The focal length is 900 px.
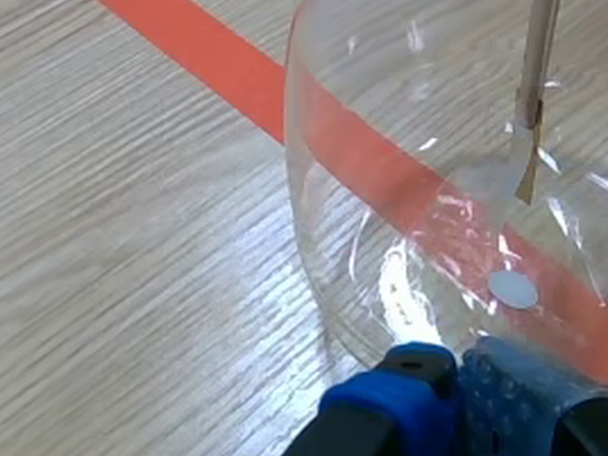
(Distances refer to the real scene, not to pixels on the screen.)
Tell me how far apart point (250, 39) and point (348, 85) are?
13.6 centimetres

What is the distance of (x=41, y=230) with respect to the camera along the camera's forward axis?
23.4 cm

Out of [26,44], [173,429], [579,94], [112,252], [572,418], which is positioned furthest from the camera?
[26,44]

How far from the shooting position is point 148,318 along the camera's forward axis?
211mm

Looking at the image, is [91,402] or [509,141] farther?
[91,402]

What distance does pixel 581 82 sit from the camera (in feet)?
0.43

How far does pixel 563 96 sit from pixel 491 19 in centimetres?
1.6

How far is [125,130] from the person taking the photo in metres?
0.26

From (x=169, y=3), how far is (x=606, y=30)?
18.7cm

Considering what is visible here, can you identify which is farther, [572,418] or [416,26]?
[416,26]

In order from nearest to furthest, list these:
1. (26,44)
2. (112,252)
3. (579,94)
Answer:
(579,94) < (112,252) < (26,44)

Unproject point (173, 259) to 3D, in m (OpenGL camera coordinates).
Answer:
(-0.031, -0.008, -0.222)

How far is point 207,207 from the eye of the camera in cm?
23.2

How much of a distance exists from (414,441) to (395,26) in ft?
0.21

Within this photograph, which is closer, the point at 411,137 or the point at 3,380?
the point at 411,137

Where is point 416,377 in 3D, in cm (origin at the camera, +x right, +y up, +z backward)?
(1.4, -1.9, -11.3)

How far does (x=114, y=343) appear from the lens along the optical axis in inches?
8.20

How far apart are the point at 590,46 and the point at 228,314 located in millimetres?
110

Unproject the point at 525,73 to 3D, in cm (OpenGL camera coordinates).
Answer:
(3.2, 2.2, -13.0)

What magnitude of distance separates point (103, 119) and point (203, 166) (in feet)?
0.12

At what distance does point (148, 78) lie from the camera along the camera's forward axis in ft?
0.88

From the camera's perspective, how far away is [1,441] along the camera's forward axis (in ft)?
0.64

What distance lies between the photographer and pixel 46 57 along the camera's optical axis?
27.9 cm
